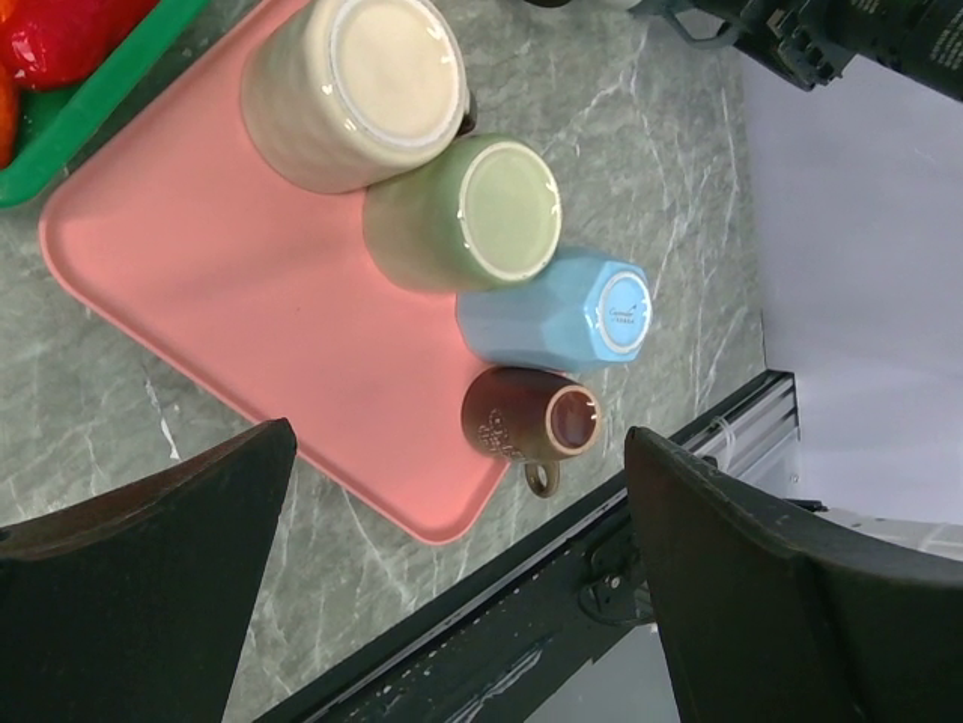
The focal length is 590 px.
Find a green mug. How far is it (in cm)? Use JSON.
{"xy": [470, 222], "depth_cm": 29.3}
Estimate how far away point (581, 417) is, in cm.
35.6
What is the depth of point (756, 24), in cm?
36.0
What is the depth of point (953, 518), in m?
0.65
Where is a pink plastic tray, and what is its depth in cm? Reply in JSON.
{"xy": [235, 271], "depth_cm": 31.2}
